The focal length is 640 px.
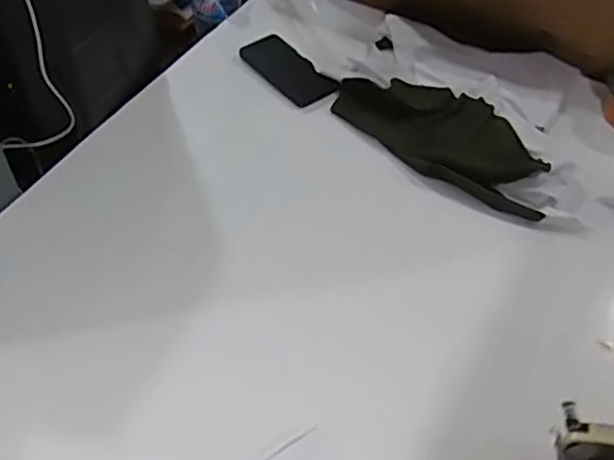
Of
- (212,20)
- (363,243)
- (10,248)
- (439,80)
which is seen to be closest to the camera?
(10,248)

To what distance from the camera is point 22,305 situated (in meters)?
0.744

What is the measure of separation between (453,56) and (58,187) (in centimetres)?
63.7

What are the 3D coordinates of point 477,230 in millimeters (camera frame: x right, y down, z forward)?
(222, 1, 837)

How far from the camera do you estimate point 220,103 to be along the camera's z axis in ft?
3.113

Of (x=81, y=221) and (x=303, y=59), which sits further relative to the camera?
(x=303, y=59)

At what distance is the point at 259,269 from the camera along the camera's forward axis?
2.762 ft

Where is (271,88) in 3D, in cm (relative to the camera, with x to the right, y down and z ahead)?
(-5.5, -21.9, 97.8)

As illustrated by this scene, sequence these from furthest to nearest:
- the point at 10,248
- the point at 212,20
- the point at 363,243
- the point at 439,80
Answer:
the point at 212,20, the point at 439,80, the point at 363,243, the point at 10,248

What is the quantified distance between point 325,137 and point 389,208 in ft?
0.456

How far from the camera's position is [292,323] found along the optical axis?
32.12 inches

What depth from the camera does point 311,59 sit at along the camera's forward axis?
3.356ft

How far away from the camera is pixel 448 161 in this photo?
86.7 cm

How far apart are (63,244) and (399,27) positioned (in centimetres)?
64.2

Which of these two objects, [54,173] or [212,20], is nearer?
[54,173]

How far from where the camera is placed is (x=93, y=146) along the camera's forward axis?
862 mm

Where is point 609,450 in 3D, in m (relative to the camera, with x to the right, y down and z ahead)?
(0.272, 0.199, 0.583)

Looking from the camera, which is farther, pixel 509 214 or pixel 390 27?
pixel 390 27

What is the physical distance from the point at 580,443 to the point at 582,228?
31.8cm

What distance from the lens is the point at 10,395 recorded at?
0.676m

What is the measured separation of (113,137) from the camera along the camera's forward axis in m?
0.877

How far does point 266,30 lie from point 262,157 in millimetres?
291

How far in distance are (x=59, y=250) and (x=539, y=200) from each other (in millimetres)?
617
